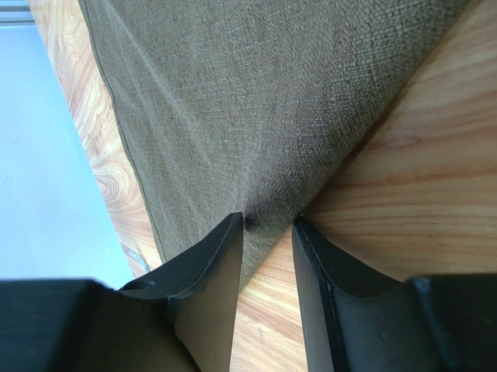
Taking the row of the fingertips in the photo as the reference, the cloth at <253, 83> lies above it.
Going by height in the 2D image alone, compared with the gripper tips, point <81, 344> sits lower.
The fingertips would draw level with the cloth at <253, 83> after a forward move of 0.038 meters.
